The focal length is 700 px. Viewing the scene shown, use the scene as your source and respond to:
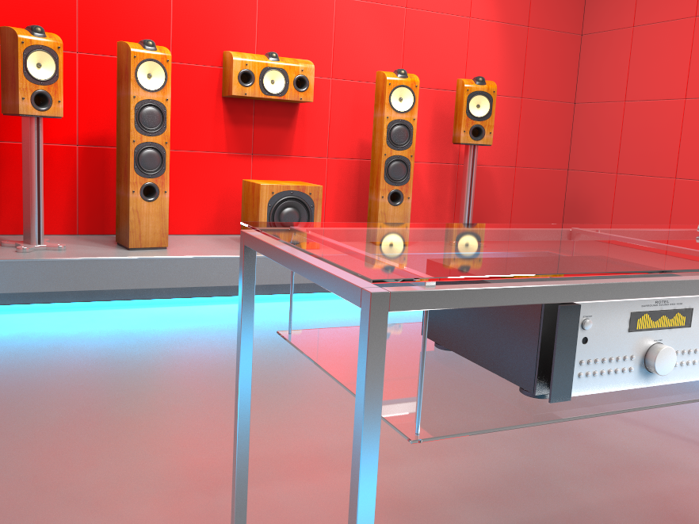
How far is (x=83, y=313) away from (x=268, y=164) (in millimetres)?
1562

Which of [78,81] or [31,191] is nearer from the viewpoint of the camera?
[31,191]

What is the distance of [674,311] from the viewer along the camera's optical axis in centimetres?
109

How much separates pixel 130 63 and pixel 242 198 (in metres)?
0.98

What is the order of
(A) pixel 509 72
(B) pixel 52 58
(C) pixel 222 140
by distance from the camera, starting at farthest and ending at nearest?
1. (A) pixel 509 72
2. (C) pixel 222 140
3. (B) pixel 52 58

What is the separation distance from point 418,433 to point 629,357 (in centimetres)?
38

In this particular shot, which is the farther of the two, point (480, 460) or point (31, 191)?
point (31, 191)

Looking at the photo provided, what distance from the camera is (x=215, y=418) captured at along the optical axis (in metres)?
2.14

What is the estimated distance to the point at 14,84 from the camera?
3.25m

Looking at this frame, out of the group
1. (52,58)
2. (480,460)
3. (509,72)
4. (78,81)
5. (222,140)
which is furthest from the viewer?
(509,72)

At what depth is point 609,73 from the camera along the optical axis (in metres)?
4.96

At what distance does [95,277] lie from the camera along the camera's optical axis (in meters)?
3.31

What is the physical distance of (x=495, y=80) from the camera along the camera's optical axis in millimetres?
4951

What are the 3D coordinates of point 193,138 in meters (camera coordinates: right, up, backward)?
(-0.92, 0.73, -4.16)

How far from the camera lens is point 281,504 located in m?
1.66

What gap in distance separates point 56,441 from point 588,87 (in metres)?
4.48

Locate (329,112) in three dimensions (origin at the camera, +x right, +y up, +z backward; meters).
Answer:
(-0.13, 0.95, -4.48)

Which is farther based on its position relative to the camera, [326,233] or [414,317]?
[414,317]

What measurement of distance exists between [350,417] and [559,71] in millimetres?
3843

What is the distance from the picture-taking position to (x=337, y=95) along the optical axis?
4480 mm

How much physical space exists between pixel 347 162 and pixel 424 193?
24.5 inches

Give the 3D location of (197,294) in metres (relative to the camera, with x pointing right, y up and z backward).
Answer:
(-0.80, -0.17, -3.73)

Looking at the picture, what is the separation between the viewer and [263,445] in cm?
197
